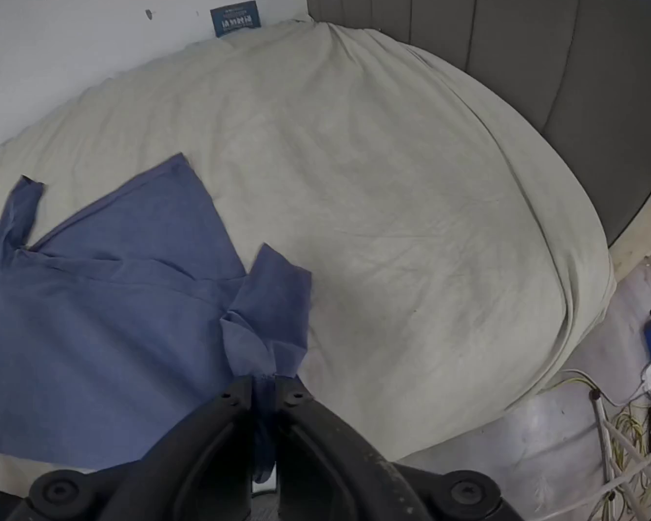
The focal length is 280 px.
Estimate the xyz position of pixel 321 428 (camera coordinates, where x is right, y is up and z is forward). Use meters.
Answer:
(0.001, -0.048, 0.071)

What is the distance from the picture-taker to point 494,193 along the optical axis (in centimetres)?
26.2

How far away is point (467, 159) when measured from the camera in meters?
0.287

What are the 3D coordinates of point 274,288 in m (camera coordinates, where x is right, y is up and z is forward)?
(-0.034, -0.019, 0.182)

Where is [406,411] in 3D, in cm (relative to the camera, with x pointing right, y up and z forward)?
(6.0, -10.3, 17.1)

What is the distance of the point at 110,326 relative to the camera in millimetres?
179

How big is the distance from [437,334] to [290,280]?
0.385 ft

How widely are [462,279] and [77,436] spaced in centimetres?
34.7

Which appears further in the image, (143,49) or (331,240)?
(143,49)

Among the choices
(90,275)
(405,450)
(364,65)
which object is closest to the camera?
(405,450)

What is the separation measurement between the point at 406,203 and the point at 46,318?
372 millimetres

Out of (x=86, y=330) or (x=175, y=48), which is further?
(x=175, y=48)

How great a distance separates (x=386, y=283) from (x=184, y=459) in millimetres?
187

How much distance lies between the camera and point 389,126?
31.6cm

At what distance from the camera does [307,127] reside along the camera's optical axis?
1.036ft

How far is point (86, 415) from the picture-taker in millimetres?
139

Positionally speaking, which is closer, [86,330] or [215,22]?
[86,330]

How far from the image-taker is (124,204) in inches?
9.91

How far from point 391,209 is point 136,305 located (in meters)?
0.243

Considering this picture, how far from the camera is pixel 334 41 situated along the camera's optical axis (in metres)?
0.486

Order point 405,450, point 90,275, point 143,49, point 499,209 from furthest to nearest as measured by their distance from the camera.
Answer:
point 143,49 > point 499,209 > point 90,275 > point 405,450

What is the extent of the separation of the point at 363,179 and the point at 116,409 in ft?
0.990

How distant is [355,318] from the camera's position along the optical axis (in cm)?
20.2
